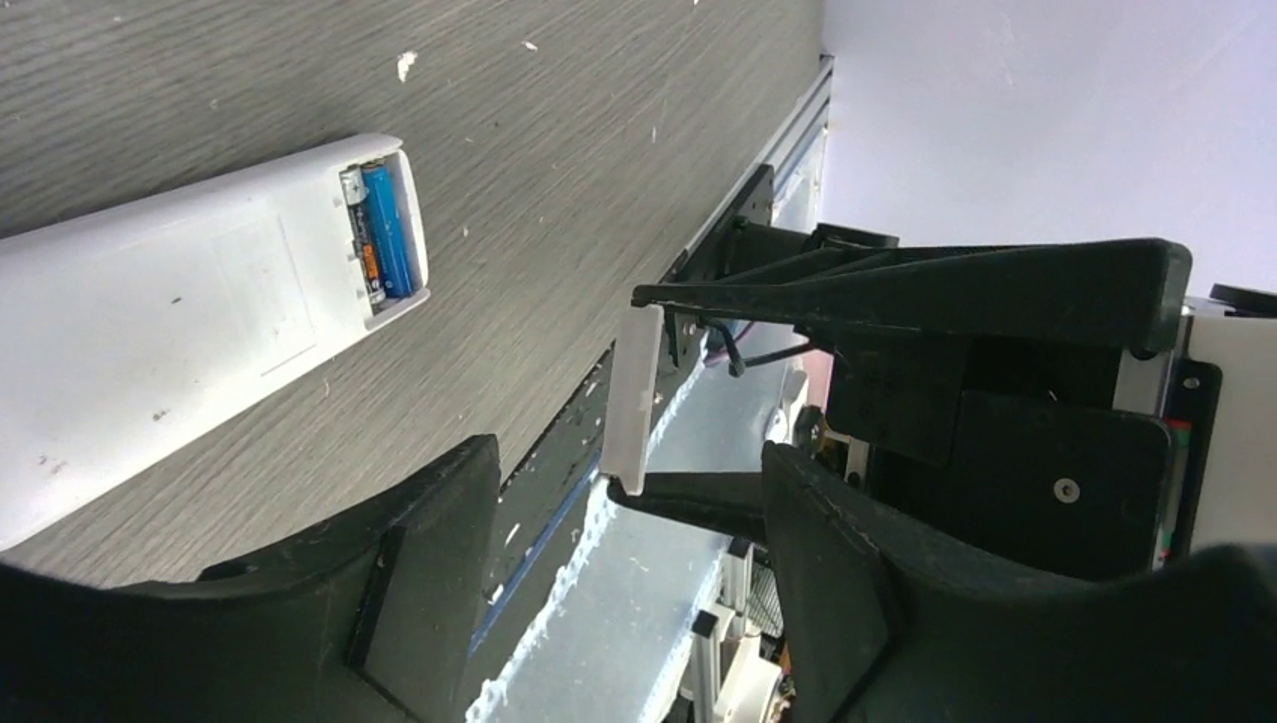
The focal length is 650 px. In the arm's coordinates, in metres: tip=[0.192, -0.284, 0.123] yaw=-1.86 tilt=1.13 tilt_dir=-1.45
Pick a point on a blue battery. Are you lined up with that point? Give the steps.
Blue battery: pixel (383, 211)
Where the gripper would land, going straight down: (338, 354)
Gap right in the image: about 0.027 m
Gap up in the image: about 0.034 m
Image right, in the arm's axes = (cos(yaw), sin(yaw)) = (cos(-1.86), sin(-1.86)) = (-0.285, -0.958)
Image up, in the arm's axes = (-sin(yaw), cos(yaw)) = (0.958, -0.285)
Move = gap right * image right + gap up * image up = 0.027 * (-0.285, -0.958) + 0.034 * (0.958, -0.285) = (0.025, -0.036) m
Goal = tip + move = (0.192, -0.284) + (0.025, -0.036) = (0.217, -0.320) m
Length of the move = sqrt(0.025^2 + (-0.036)^2) = 0.044 m
Lined up (within 0.02 m)? 0.044 >= 0.02, so no
